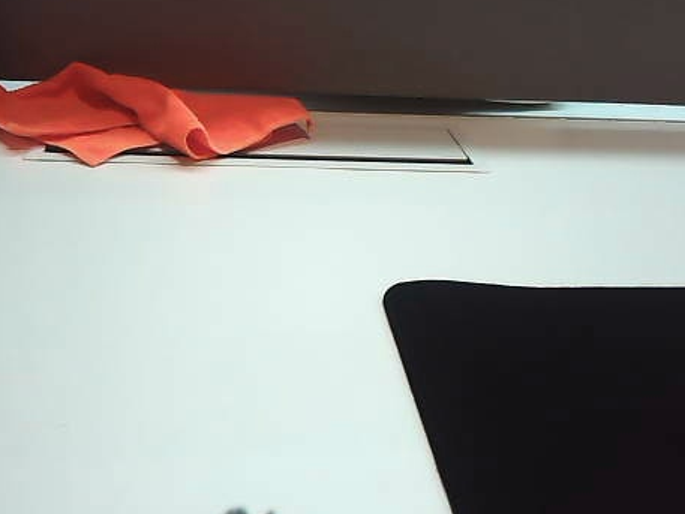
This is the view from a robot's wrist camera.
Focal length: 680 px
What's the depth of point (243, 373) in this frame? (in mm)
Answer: 347 millimetres.
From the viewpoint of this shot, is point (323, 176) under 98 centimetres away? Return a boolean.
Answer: True
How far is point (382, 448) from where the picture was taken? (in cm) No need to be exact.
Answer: 31 centimetres.
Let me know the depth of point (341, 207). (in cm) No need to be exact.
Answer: 53 centimetres.
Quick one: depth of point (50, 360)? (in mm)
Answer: 343 millimetres.
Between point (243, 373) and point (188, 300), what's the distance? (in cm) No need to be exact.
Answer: 7 centimetres.
